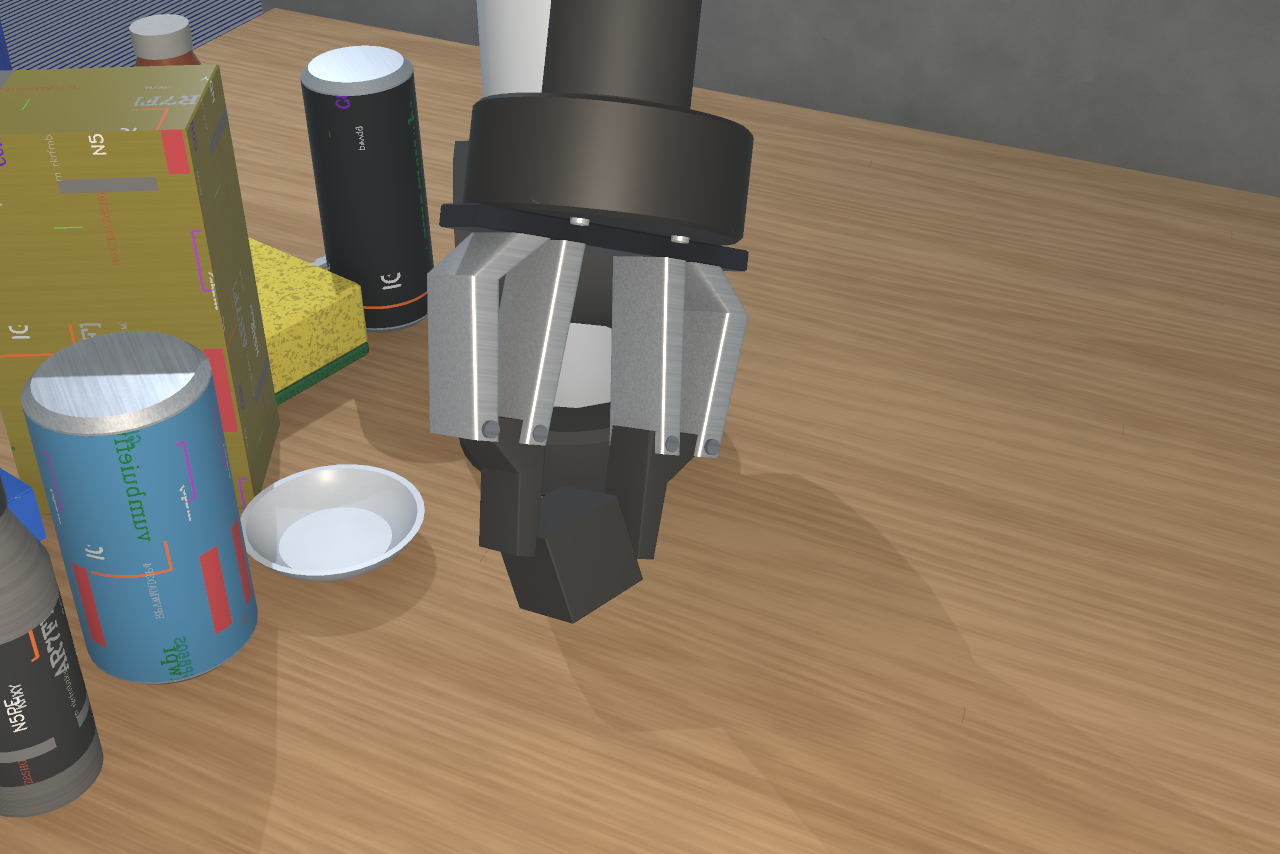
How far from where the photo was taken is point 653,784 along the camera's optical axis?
614mm

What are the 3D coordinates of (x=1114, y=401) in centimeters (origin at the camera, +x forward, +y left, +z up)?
(80.9, -22.0, 1.2)

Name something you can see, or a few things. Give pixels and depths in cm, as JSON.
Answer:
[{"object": "can", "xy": [143, 504], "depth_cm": 61.4}, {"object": "bowl", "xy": [332, 522], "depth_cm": 74.0}]

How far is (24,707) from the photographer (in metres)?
0.584

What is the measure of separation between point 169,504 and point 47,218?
13.8 centimetres

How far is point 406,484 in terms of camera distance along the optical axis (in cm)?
74.1

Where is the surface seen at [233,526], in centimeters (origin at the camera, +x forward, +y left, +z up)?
(65.3, 15.2, -3.7)

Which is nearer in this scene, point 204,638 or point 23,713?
point 23,713

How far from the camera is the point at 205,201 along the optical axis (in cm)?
68.3

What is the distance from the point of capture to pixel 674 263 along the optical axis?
0.470m

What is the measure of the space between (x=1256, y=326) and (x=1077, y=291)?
89 millimetres

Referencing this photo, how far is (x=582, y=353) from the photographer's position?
0.738 metres

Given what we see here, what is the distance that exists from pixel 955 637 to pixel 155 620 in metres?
0.302

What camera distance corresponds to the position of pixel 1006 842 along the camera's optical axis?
1.928 ft

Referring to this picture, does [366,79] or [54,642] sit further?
[366,79]

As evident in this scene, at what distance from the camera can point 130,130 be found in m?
0.658

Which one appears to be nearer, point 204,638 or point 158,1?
point 204,638

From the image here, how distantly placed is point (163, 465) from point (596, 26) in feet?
0.829
